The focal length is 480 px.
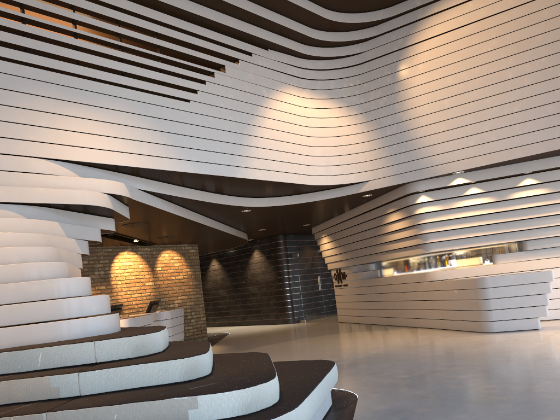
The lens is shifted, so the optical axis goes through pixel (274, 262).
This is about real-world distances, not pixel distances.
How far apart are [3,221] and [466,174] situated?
6.98m

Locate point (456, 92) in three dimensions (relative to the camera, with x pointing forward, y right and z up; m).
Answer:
(8.01, 3.03, 2.82)

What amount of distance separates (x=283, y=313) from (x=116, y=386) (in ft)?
37.2

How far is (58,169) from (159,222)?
3.15 meters

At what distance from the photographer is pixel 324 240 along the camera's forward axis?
13.2m

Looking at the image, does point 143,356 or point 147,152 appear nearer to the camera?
point 143,356

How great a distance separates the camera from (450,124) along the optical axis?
807 cm

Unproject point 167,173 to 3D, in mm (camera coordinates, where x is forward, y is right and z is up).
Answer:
(6714, -1495, 1233)

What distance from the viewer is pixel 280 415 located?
294 centimetres

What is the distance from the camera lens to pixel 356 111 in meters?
8.92

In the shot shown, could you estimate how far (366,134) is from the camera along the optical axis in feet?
29.1

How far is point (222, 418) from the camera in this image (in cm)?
293

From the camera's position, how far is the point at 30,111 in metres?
5.36

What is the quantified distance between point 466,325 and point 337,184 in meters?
3.37

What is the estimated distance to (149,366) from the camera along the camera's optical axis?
3.33 m

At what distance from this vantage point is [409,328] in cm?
975

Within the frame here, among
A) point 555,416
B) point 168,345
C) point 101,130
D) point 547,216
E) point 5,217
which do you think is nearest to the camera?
point 555,416

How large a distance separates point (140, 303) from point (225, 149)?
18.3 ft

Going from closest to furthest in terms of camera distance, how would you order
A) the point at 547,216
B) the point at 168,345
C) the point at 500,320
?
the point at 168,345
the point at 500,320
the point at 547,216

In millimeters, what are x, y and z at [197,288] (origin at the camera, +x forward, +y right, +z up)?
(12717, -2038, -694)

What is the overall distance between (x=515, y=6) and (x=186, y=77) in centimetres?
523

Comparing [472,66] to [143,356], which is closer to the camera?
[143,356]

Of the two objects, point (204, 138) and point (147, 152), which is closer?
point (147, 152)
